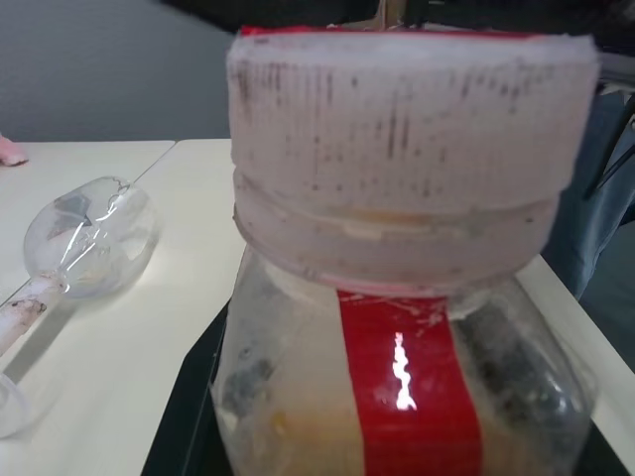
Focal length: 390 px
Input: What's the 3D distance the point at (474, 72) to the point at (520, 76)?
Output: 1.2 centimeters
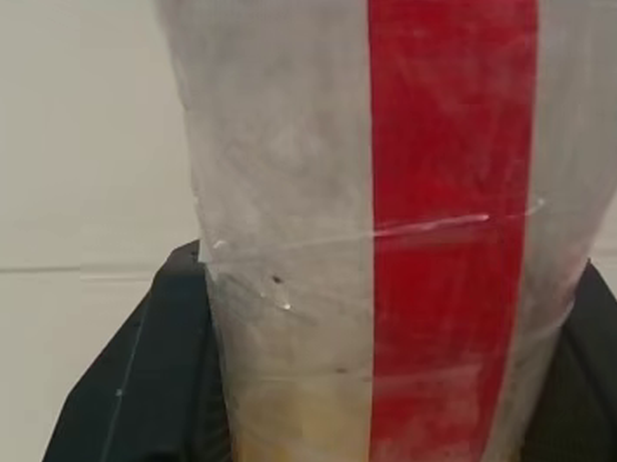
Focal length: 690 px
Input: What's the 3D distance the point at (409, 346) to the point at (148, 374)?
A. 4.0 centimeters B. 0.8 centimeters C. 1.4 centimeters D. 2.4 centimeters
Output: D. 2.4 centimeters
